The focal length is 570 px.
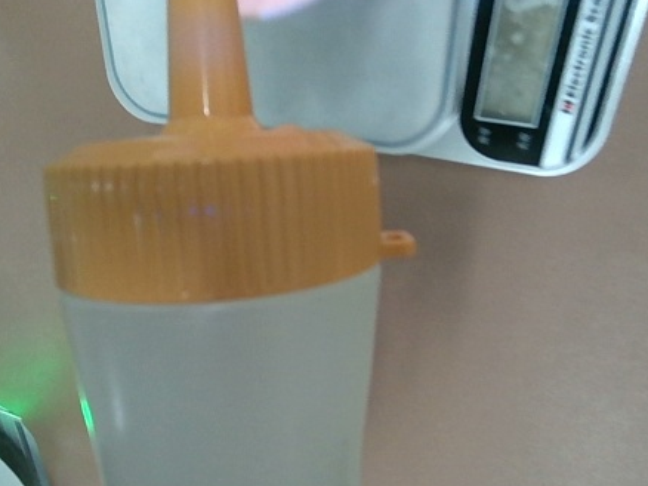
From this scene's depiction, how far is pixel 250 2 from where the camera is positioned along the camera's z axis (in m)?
0.20

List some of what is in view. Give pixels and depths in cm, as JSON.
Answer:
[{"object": "bottle", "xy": [222, 427], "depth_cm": 7.7}, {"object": "orange nozzle", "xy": [201, 15], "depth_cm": 9.0}]

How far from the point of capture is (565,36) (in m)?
0.20

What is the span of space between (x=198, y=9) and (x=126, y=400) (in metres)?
0.06

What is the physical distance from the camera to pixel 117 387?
7.6cm

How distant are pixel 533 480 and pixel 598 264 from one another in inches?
5.42

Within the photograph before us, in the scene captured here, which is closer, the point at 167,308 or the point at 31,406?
the point at 167,308

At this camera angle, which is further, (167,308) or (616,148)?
(616,148)

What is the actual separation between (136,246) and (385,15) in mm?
154

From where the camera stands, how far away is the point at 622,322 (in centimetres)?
25.3

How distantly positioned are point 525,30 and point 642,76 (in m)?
0.05

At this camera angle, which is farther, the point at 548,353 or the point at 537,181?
the point at 548,353

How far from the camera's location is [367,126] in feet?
0.71

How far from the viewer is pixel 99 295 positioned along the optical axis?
7.2 centimetres

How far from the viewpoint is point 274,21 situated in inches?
8.27

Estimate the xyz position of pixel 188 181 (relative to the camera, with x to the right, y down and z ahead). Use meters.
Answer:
(-0.016, -0.007, 0.069)

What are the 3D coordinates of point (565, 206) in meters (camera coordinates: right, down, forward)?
(0.100, -0.015, 0.239)

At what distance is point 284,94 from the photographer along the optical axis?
221 mm
